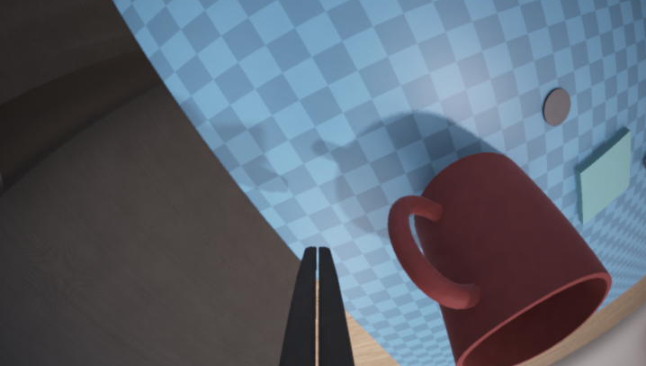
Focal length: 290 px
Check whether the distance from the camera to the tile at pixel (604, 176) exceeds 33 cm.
Nope.

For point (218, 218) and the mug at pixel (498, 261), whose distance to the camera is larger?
Point (218, 218).

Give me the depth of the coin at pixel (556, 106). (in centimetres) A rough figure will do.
Roughly 13 cm.

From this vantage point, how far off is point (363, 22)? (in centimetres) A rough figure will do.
Roughly 12 cm.

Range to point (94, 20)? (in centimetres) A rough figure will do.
Roughly 40 cm.

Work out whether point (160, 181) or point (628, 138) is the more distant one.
Point (160, 181).

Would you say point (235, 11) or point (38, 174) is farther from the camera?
Point (38, 174).

